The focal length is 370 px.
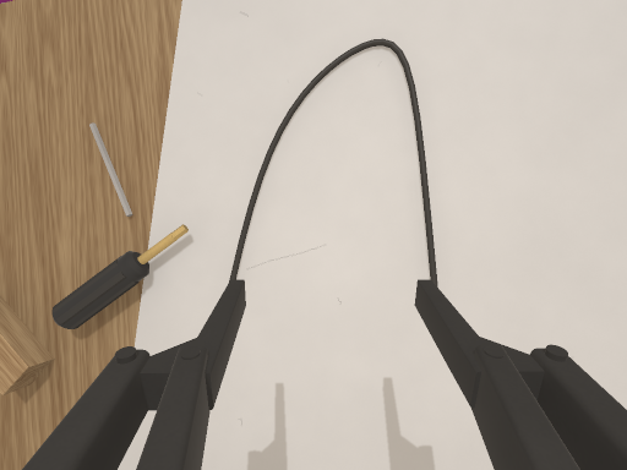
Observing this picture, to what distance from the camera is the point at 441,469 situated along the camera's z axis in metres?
0.227

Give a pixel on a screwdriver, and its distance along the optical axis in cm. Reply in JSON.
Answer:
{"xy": [109, 284], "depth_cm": 23.9}

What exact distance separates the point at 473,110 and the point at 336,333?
17.1 cm

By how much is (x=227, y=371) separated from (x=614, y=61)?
1.045ft

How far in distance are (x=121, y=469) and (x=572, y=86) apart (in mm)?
392

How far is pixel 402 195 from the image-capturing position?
0.240m

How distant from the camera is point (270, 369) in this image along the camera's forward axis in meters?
0.245

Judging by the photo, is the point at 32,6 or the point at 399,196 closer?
the point at 399,196

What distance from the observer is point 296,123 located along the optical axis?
0.828 ft

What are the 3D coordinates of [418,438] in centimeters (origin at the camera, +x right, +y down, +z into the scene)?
(6.6, 12.8, 23.0)

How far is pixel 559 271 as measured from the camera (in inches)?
8.88

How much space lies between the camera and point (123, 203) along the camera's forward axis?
0.861 feet

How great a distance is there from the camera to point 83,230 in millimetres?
270

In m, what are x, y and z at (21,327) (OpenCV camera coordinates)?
(-0.213, 0.067, 0.266)

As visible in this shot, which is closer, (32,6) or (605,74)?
(605,74)

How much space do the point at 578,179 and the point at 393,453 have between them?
0.207 meters

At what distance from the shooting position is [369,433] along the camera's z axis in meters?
0.234
